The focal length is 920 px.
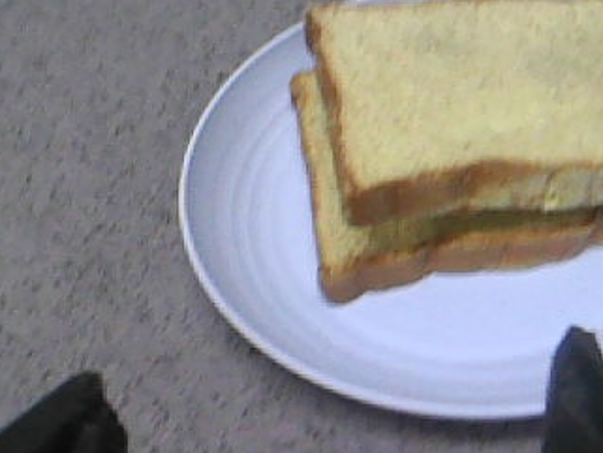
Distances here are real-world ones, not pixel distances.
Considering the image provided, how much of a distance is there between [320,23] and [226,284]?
109 mm

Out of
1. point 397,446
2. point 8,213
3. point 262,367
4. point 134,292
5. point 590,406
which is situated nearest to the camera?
point 590,406

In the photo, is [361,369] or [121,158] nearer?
[361,369]

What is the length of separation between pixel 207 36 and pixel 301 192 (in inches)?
5.04

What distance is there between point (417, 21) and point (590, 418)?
28.0 centimetres

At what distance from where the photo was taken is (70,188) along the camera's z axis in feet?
1.357

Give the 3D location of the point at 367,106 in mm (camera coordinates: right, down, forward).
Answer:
(23, -42, 325)

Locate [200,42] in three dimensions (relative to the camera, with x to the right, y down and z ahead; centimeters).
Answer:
(-5.1, -9.2, 46.6)

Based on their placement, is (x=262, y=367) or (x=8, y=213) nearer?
(x=262, y=367)

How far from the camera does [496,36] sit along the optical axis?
13.86 inches

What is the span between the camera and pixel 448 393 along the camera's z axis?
306 mm

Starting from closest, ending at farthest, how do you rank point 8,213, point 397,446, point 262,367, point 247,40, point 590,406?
point 590,406, point 397,446, point 262,367, point 8,213, point 247,40

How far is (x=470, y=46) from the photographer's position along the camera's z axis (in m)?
0.349

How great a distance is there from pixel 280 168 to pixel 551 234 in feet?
0.393

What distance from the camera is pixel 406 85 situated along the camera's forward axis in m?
0.332

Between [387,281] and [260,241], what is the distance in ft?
0.184

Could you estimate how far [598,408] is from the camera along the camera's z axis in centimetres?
10.1

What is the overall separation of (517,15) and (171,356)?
18.8 centimetres

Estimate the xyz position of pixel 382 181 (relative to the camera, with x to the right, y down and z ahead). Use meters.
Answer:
(0.026, -0.015, 0.296)

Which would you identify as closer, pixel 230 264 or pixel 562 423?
pixel 562 423

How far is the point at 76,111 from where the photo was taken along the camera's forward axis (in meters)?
0.447

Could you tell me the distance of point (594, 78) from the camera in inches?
13.10

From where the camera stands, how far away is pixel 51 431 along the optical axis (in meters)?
0.095
